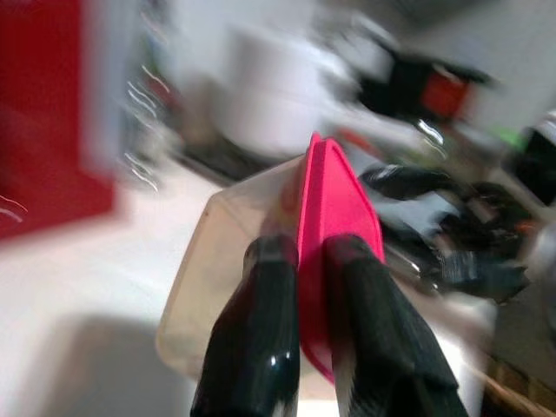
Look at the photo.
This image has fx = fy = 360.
The estimated depth of point (x=109, y=22) from the camera is 0.279 m.
From the viewpoint of this photo, point (x=113, y=166) is 0.339 m away.
Between point (x=98, y=29) and point (x=109, y=22), the distance is 0.011 m.
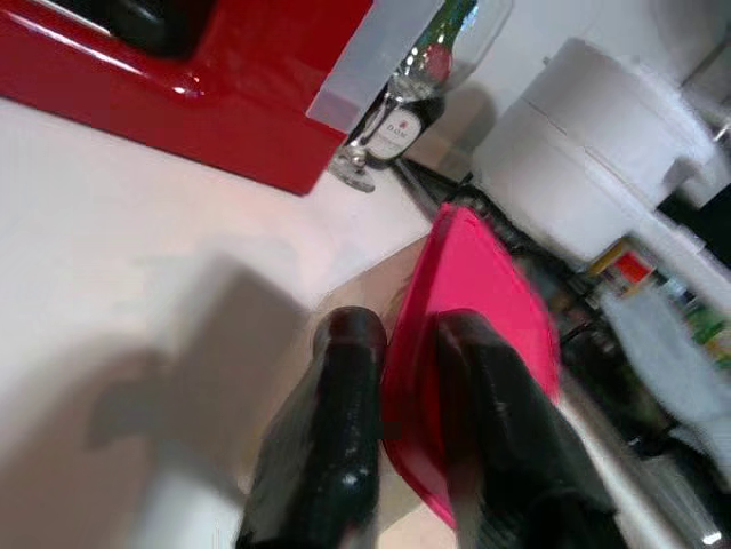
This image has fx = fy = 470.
The estimated depth of point (x=625, y=221) from the camera is 0.499 m.
From the viewpoint of this photo, point (x=683, y=64) is 0.806 m away.
Between point (x=91, y=235) and point (x=661, y=85), the distance is 0.471 m.
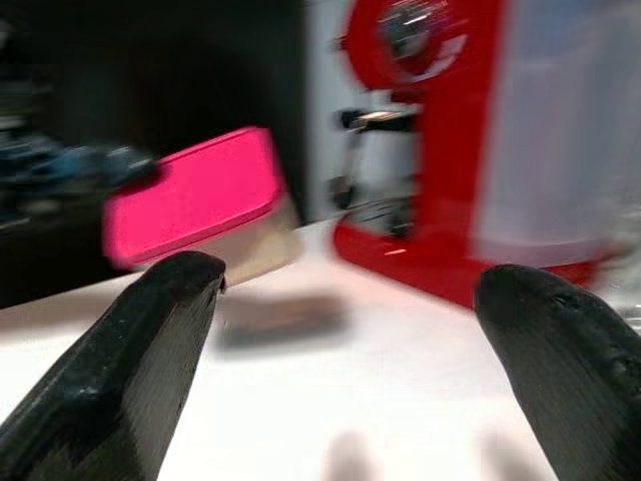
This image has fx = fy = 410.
The estimated depth of point (x=596, y=394) from the camera is 0.062 m.
From the viewpoint of this photo, point (x=359, y=238) is 0.436 m away.
Between point (x=159, y=166) and point (x=236, y=161), the distance is 0.046 m.
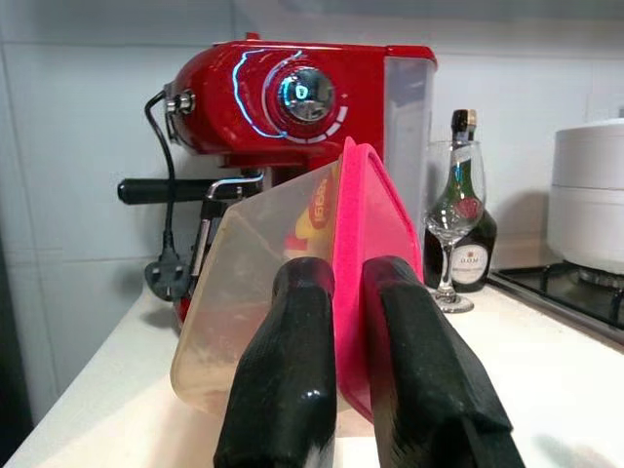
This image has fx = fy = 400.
The estimated depth of point (x=345, y=153) from the camera is 0.138 m.
From the viewpoint of this photo, point (x=224, y=200) is 0.374 m away.
Between point (x=345, y=153) and point (x=119, y=259), the distance is 0.485 m.
